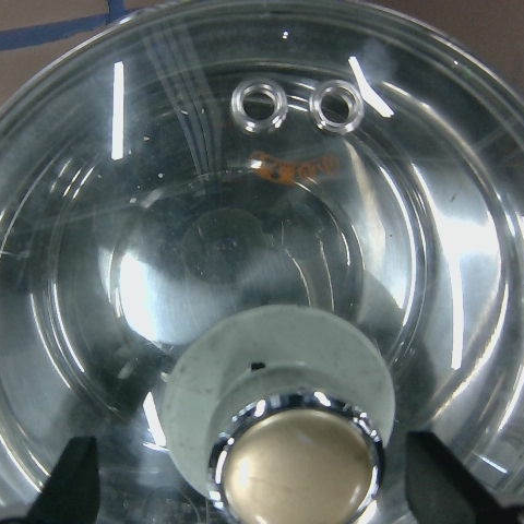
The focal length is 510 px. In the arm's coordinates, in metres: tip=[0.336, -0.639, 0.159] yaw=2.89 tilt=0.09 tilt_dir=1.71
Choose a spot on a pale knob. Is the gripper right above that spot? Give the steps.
Pale knob: pixel (296, 471)
Where the gripper would land: (248, 444)
Offset right in the image ≈ 0.009 m
Offset up in the image ≈ 0.014 m, ignoring height (the point only appears below the landing spot because of the viewpoint)
Image right, in the arm's axes = (cos(yaw), sin(yaw)) = (cos(2.89), sin(2.89)) = (-0.969, 0.249)
Image up, in the arm's axes = (-sin(yaw), cos(yaw)) = (-0.249, -0.969)
Move = offset right × image right + offset up × image up = 0.009 × (-0.969, 0.249) + 0.014 × (-0.249, -0.969) = (-0.012, -0.011) m
Goal = tip + move = (0.336, -0.639) + (-0.012, -0.011) = (0.324, -0.650) m
Distance to move = √((-0.012)² + (-0.011)²) = 0.016 m
Lined up (within 0.02 m)? 0.016 < 0.02, so yes
